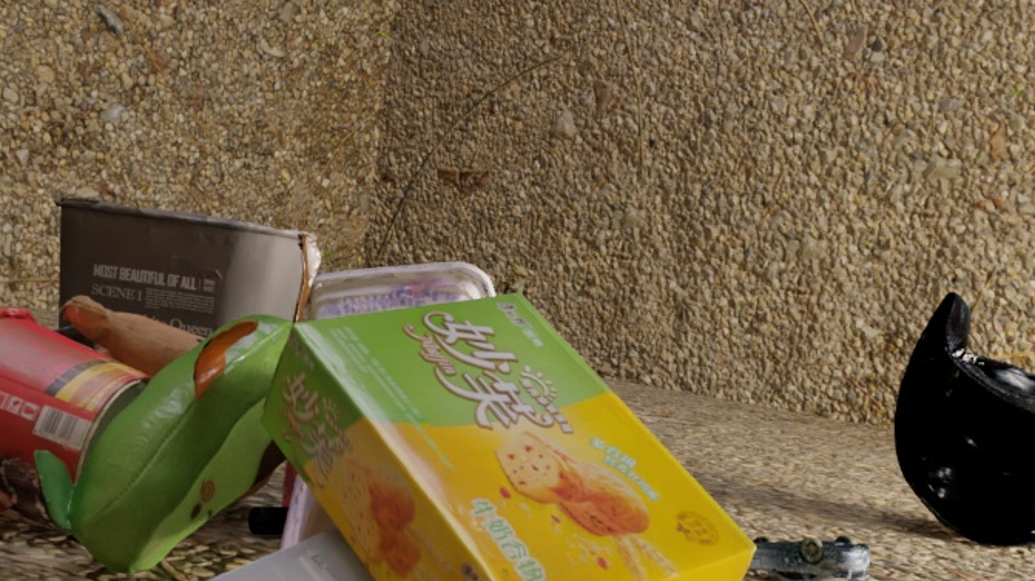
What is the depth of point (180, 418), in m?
0.813
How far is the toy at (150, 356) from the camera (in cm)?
99.6
